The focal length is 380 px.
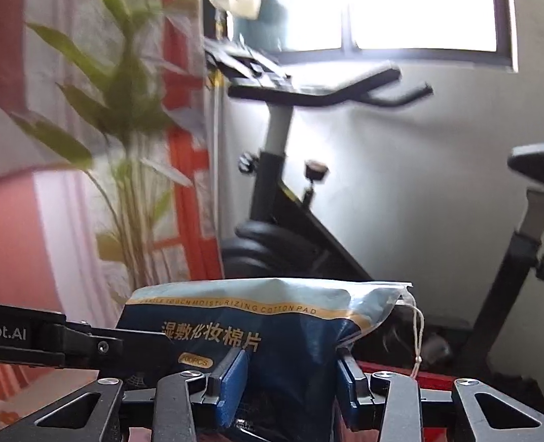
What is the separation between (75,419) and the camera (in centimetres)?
7.7

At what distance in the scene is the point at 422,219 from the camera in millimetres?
978

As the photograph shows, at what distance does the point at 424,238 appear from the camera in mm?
984

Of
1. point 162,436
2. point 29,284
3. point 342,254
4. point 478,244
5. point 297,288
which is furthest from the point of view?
point 478,244

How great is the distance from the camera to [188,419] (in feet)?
0.248

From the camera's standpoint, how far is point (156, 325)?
0.582ft

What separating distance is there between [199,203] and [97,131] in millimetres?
283

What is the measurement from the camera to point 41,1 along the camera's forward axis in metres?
0.411

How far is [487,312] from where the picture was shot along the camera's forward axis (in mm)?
669

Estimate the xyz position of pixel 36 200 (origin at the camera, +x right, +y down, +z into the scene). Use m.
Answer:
(-0.342, -0.040, 0.475)

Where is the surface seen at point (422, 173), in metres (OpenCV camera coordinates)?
(0.396, -0.135, 0.949)

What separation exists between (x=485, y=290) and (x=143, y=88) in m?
0.963

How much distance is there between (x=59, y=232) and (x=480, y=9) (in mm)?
1192

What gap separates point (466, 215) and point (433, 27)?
0.583 metres

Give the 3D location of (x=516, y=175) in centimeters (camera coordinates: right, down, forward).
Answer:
(61.4, -13.4, 80.9)

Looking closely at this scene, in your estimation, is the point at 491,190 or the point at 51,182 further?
the point at 491,190

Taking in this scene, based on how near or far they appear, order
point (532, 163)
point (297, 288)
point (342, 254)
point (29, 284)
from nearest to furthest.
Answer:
point (297, 288) → point (29, 284) → point (532, 163) → point (342, 254)

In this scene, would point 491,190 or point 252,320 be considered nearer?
point 252,320

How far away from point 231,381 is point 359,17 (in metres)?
1.226

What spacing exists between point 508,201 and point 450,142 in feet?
0.709

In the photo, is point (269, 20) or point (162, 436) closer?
point (162, 436)

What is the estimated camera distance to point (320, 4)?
1.130 meters

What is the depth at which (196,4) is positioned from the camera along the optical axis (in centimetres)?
68.0
